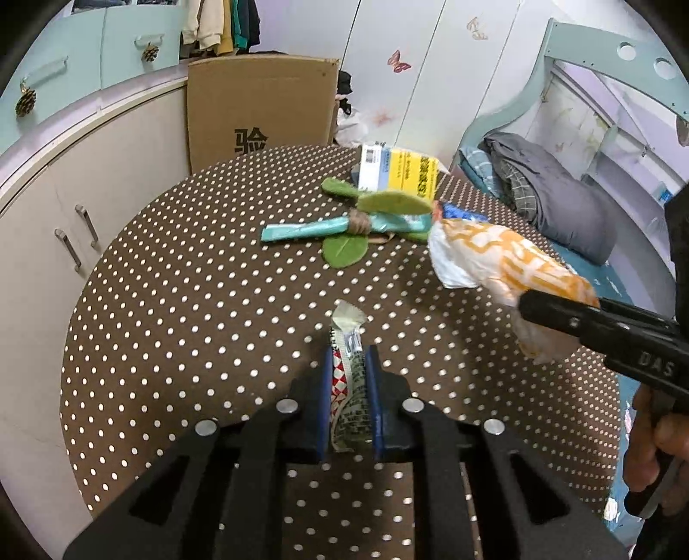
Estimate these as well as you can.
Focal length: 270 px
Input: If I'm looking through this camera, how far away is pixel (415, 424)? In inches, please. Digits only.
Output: 2.8
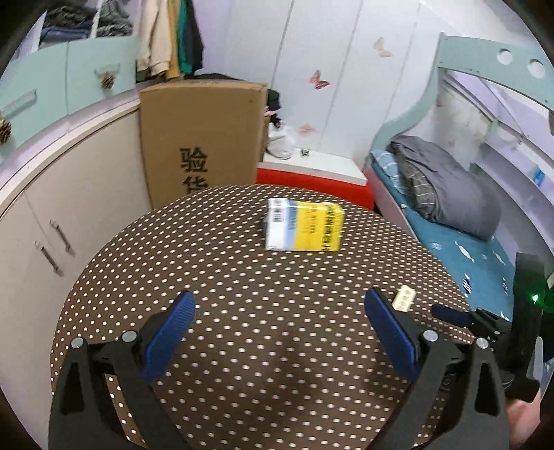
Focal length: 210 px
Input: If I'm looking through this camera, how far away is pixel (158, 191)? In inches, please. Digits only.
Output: 30.4
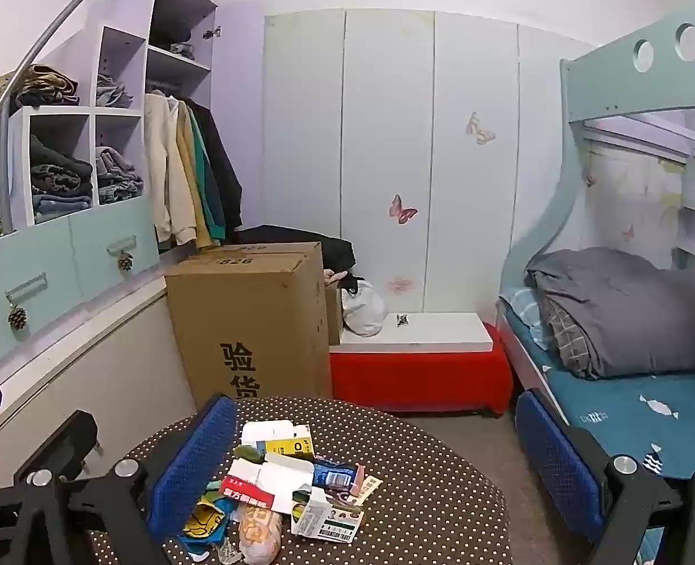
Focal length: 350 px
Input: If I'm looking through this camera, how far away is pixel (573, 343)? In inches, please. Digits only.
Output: 38.0
